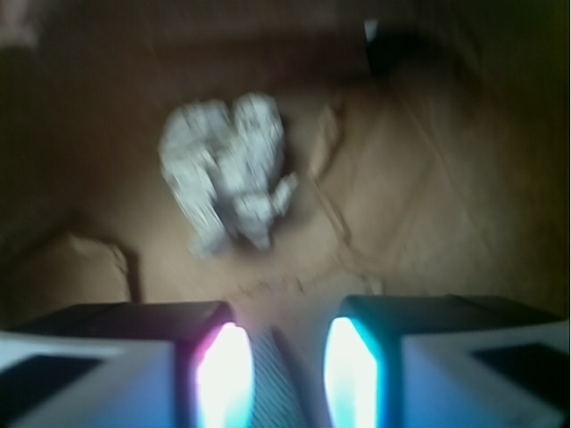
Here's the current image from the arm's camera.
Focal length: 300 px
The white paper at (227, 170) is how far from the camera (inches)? Approximately 4.7in.
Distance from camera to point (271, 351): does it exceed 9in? no
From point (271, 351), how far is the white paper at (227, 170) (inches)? My estimate is 3.2in.
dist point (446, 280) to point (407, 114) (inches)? Approximately 2.8in.
